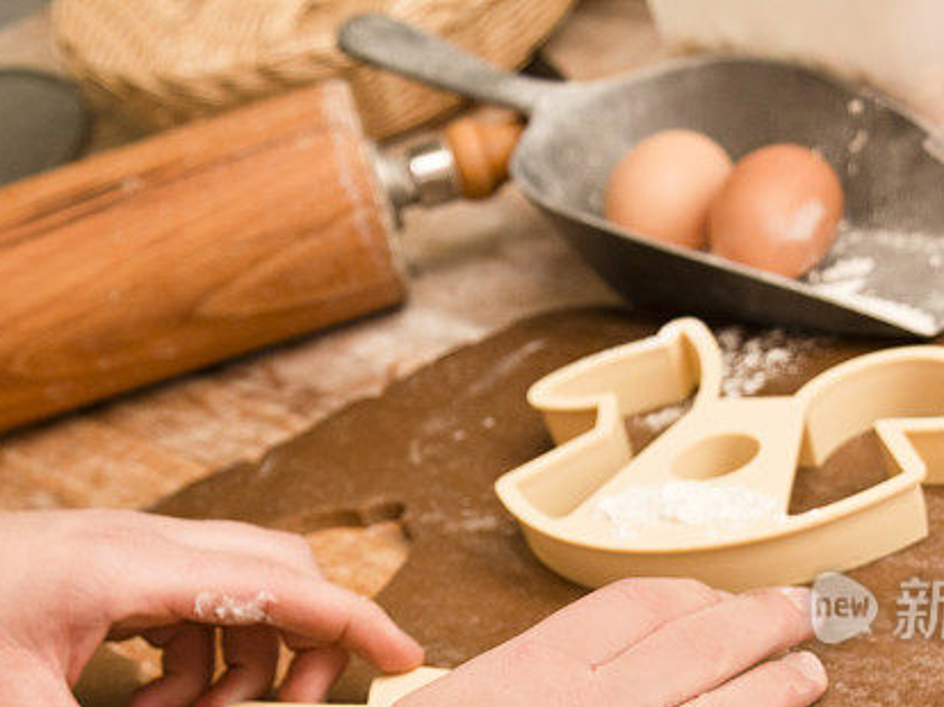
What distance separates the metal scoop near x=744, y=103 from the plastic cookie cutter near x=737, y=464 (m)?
Approximately 0.221 m

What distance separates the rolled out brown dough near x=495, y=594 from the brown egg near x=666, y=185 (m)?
Approximately 0.207 m

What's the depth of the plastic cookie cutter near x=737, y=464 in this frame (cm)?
Approximately 81.5 cm

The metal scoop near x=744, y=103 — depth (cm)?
Approximately 97.2 cm

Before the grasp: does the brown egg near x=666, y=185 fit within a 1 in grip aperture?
No

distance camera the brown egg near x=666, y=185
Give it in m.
Approximately 0.926 m

